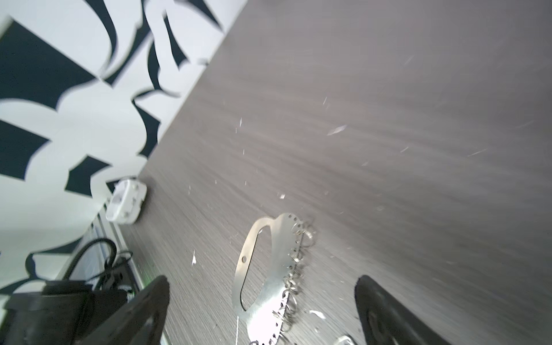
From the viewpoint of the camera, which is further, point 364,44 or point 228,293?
point 364,44

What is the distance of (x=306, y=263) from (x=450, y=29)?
1.092 ft

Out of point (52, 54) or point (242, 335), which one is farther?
point (52, 54)

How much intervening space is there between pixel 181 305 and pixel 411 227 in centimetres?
32.6

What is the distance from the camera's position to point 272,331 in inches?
8.89

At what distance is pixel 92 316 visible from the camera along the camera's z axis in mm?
284

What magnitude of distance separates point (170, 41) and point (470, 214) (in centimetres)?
66.9

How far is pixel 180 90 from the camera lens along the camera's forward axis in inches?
22.89

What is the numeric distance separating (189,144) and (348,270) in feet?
1.277

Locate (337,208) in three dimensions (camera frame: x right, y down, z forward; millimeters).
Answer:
(91, 39, 238)

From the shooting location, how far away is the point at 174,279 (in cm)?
32.6

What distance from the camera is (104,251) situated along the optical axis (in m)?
0.452

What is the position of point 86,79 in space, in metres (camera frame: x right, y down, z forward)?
(-0.396, -0.201, 0.436)

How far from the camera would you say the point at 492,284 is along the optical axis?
6.25 inches

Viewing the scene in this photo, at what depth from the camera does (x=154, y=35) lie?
493 millimetres

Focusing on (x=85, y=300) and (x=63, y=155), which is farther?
(x=63, y=155)

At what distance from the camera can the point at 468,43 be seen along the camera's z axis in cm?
23.2

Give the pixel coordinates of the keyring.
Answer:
(278,262)
